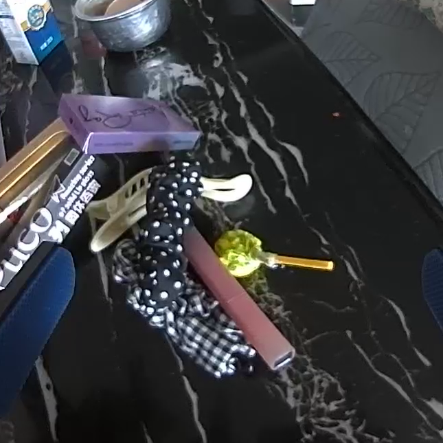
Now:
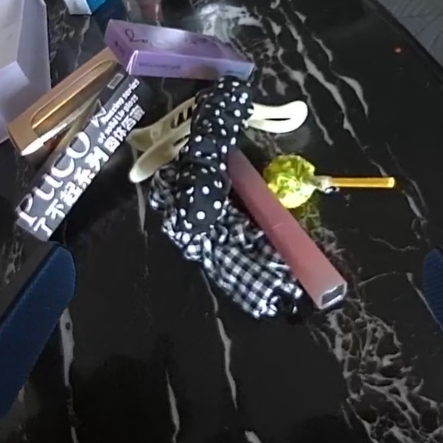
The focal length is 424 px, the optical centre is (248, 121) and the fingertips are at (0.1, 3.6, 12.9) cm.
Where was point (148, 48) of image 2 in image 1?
[101, 128]
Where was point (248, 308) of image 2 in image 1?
[210, 370]
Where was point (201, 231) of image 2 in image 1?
[164, 305]
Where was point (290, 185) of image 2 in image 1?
[240, 260]
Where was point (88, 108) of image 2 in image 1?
[47, 182]
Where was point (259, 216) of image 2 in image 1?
[213, 288]
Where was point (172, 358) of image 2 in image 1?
[146, 411]
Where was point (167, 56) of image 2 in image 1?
[119, 135]
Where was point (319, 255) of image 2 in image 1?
[268, 325]
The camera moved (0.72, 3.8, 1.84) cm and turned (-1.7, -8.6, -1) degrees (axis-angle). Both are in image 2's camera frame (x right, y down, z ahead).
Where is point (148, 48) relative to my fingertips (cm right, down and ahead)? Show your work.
Same point in image 1: (101, 128)
Lens distortion: small
With the camera's turn undone = (101, 128) rotated by (1.7, 8.6, 1) degrees = (169, 113)
Parallax in y = 113 - 48 = 65 px
Pixels from centre = 113 - 121 = -8 px
Depth = (focal length * move down - pixels from centre * move ahead) / parallax = (424 * 3.8 - (-8) * 1.84) / 65 = (1611.2 - (-14.72)) / 65 = 1625.92 / 65 = 25.0 cm
Right of the camera ≈ -6.1 cm
Down from the camera ≈ -4.4 cm
From the fingertips = (right, down, depth) - fingertips = (-6.1, -4.4, 25.0) - (0.1, 3.6, 12.9) = (-6.2, -8.0, 12.1) cm
Would closing now pinch that exact spot? no
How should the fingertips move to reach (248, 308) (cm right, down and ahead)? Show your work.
Same point in image 1: (210, 370)
Lens distortion: too large to triangulate
Depth by eye ≈ 17.3 cm
Right of the camera ≈ 0.0 cm
Down from the camera ≈ 8.2 cm
From the fingertips = (right, down, depth) - fingertips = (0.0, 8.2, 17.3) - (0.1, 3.6, 12.9) = (-0.1, 4.6, 4.4) cm
Would closing now pinch that exact spot? no
